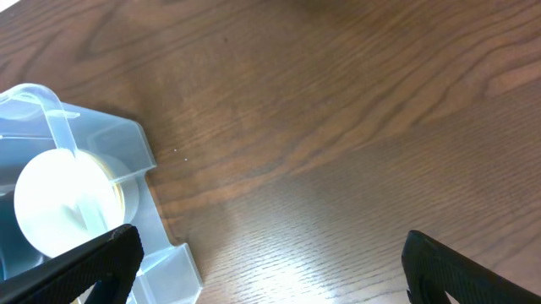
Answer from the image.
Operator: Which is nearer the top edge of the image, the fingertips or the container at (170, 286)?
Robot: the fingertips
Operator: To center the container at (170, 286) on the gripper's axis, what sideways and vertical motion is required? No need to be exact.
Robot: 12 centimeters left, 23 centimeters down
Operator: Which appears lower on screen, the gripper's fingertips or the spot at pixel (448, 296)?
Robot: the spot at pixel (448, 296)
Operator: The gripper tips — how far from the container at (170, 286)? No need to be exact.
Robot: 31 centimeters
